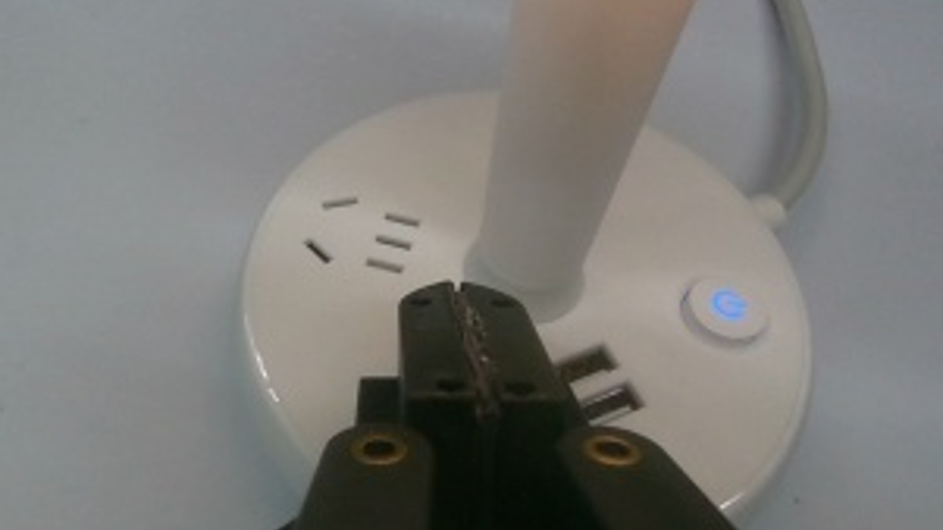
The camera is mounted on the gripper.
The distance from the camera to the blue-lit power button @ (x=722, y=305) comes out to 13.6 cm.
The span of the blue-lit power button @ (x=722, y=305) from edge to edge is 1.7 cm.
